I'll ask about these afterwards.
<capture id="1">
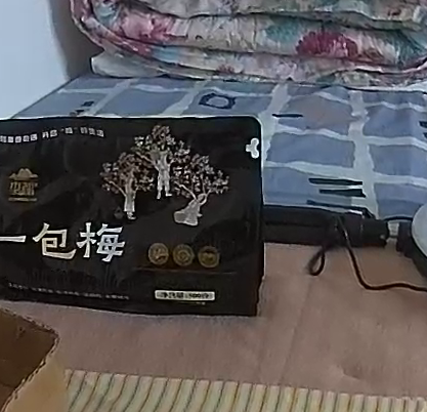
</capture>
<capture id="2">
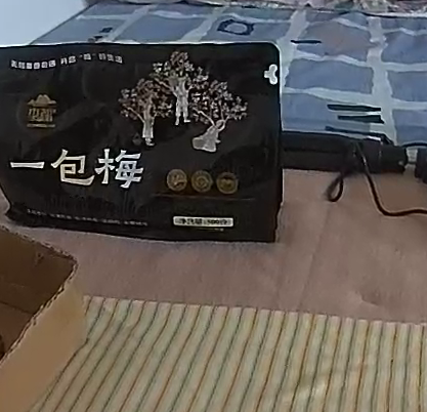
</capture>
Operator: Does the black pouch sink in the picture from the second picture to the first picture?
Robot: yes
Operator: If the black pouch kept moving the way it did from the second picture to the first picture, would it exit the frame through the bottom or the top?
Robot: the bottom
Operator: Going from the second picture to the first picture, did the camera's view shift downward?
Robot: no
